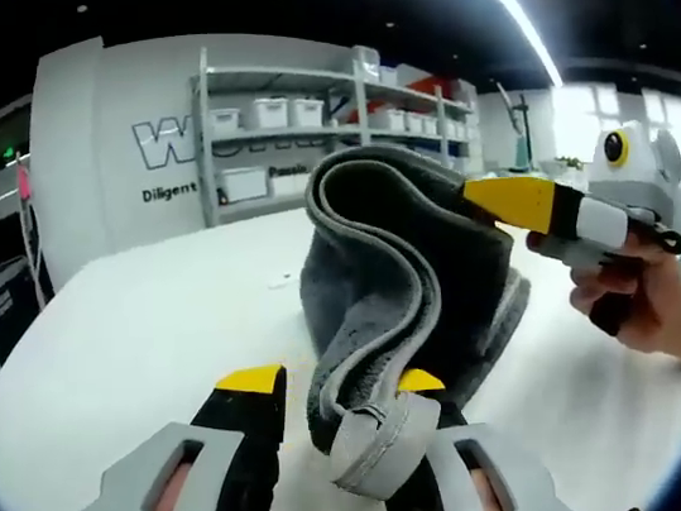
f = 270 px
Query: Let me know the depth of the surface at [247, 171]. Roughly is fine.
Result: 83 in from the camera.
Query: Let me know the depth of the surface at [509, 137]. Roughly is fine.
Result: 170 in from the camera.
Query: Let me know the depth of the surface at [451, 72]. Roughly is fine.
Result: 152 in from the camera.
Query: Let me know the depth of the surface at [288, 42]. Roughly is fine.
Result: 94 in from the camera.
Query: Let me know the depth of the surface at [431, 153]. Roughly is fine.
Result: 155 in from the camera.
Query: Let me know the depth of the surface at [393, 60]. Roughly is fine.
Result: 132 in from the camera.
